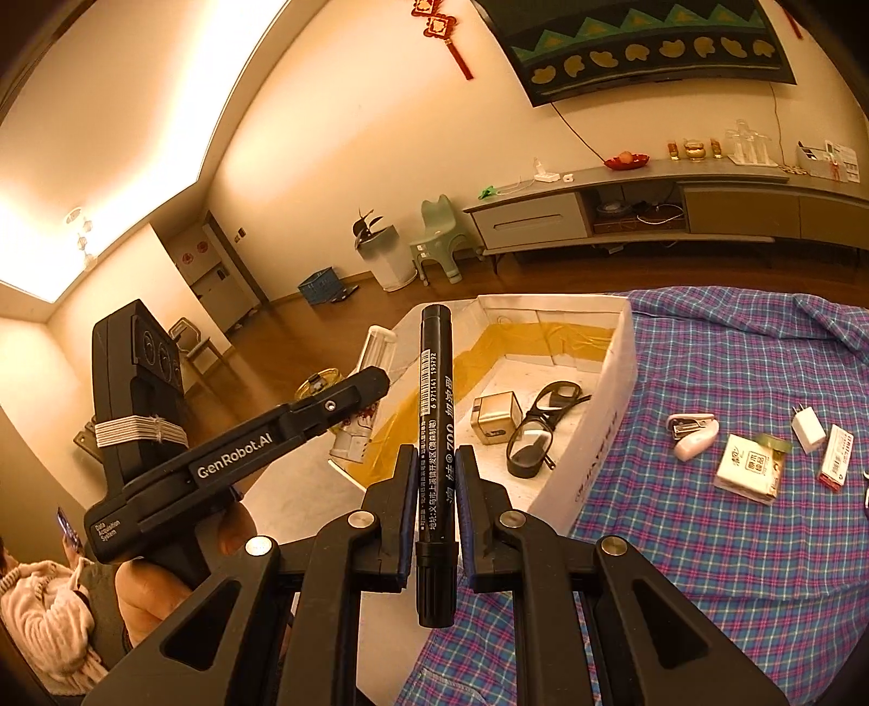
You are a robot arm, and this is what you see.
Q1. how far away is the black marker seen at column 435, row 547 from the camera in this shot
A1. 3.9 in

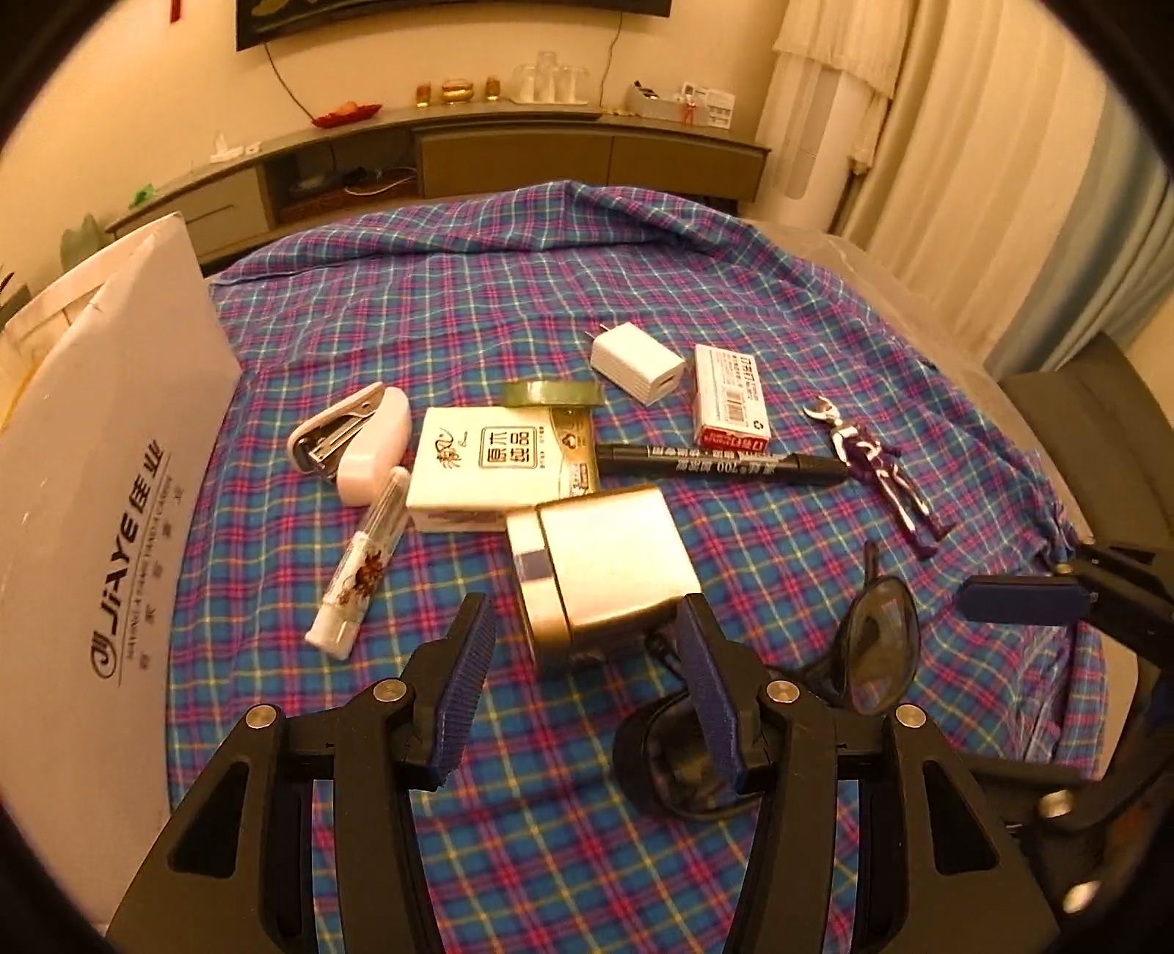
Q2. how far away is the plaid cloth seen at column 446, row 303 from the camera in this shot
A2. 10.8 in

